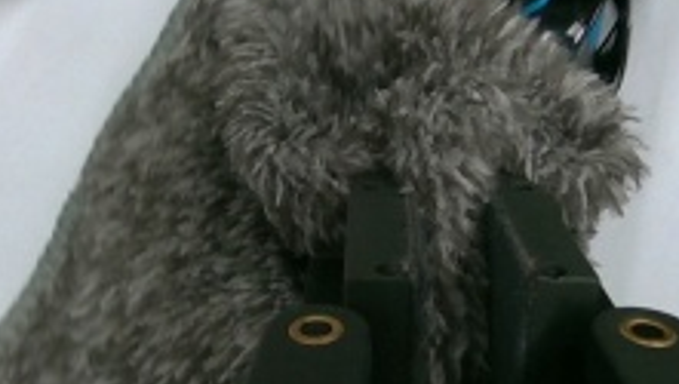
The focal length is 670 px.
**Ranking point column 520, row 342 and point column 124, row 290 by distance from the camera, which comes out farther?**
Point column 124, row 290

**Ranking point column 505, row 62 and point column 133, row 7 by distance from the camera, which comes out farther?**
Point column 133, row 7

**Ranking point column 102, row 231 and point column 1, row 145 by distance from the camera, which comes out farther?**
Point column 1, row 145

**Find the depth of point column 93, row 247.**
129 millimeters

